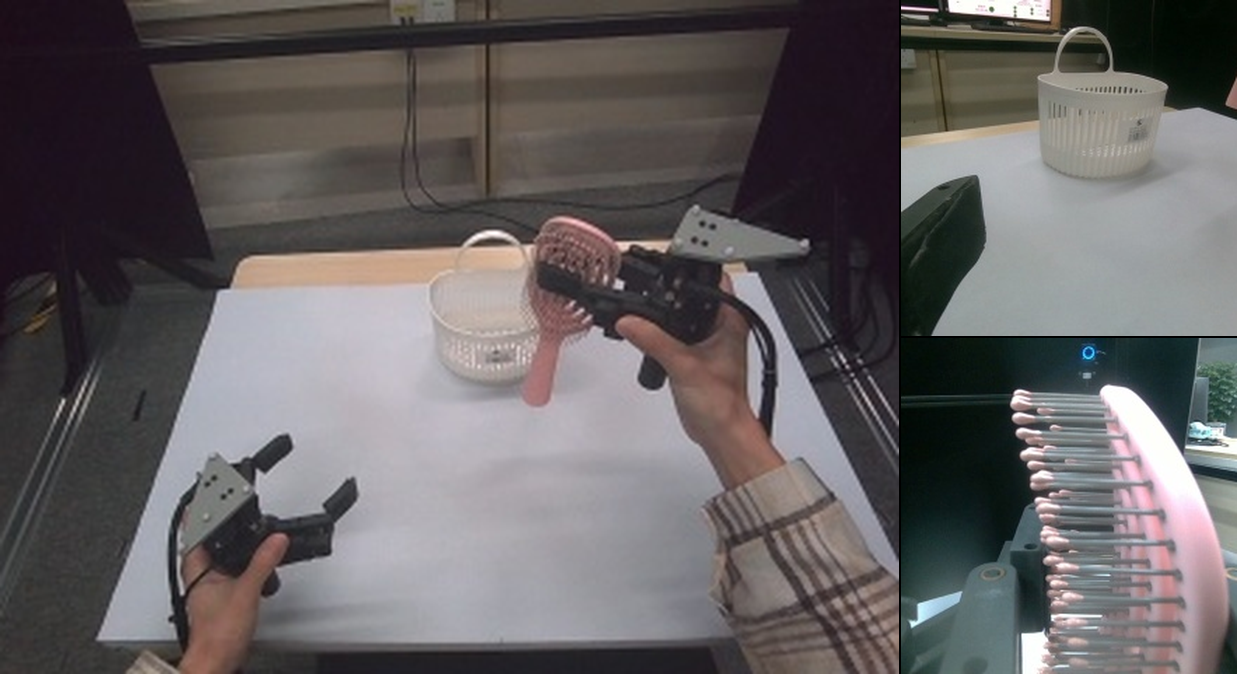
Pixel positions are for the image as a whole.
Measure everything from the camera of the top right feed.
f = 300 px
How far away does the basket near (x=1101, y=126) sit from the point where this was shot, in centimetres? Digits only.
Answer:
31.5
How wide is the basket near (x=1101, y=126) from the gripper's point of view, in centimetres? Digits only.
Answer:
14.1
